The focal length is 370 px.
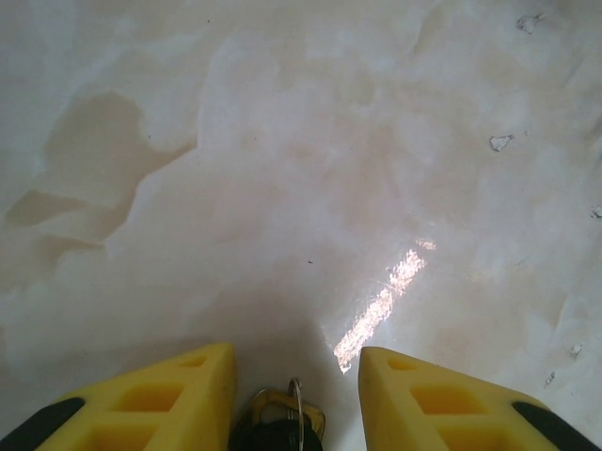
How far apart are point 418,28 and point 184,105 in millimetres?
83

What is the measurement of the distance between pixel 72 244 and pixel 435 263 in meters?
0.103

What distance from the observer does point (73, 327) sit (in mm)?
85

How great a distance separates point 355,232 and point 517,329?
70 mm

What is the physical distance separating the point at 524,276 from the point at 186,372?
0.384 ft

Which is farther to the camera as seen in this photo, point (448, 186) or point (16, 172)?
point (448, 186)

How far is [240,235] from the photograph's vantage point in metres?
0.099

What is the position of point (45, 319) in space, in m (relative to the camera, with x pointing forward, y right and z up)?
(0.084, -0.057, -0.021)

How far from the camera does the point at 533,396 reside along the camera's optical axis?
126mm

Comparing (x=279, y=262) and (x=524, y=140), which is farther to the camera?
(x=524, y=140)

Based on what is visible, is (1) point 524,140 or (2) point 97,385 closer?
(2) point 97,385

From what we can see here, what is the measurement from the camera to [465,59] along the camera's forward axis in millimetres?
129

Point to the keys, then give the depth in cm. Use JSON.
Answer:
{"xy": [279, 435], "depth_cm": 9.2}

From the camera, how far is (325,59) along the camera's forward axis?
4.41 inches

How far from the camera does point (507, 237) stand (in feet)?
0.421

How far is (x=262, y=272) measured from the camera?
0.330 ft

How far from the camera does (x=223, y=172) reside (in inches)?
3.91

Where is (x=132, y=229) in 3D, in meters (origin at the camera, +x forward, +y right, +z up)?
(0.091, -0.040, 0.000)
